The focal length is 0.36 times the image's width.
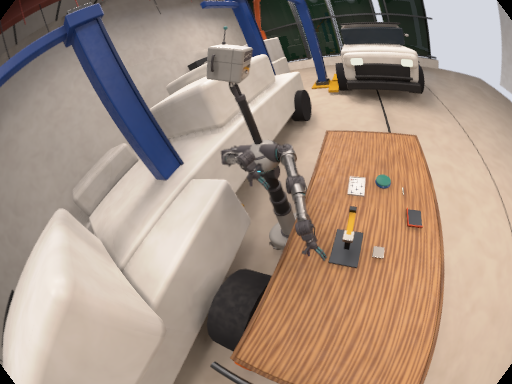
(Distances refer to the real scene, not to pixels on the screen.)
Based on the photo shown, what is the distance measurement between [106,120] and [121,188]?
10.404 ft

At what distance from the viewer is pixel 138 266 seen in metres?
1.09

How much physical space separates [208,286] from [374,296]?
3.748 feet

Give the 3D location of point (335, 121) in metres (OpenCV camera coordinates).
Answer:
(1.603, -1.421, 3.326)

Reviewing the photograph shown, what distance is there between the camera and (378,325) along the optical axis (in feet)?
1.71

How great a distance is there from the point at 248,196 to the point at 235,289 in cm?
167.8

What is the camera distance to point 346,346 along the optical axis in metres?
0.52

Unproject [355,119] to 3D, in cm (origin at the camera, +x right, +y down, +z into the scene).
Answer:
(199.4, -145.3, 315.9)

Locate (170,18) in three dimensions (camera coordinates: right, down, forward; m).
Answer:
(-3.162, -6.416, 4.182)

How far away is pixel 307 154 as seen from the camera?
2.87m

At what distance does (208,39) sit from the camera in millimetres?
5922

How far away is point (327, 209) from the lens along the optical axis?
104.7 centimetres

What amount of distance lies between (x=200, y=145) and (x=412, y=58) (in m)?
4.74

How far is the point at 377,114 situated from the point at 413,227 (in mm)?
3376

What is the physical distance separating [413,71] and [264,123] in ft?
12.92

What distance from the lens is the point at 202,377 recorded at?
1.09 m

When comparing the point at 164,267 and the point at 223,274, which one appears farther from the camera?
the point at 223,274

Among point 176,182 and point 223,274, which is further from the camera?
point 176,182

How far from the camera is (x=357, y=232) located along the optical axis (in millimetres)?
858

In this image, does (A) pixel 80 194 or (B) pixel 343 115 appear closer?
(A) pixel 80 194

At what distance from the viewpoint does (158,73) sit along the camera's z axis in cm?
461.5

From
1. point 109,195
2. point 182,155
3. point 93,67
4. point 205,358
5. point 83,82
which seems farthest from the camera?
point 83,82

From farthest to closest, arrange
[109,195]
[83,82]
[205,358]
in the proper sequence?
[83,82], [109,195], [205,358]
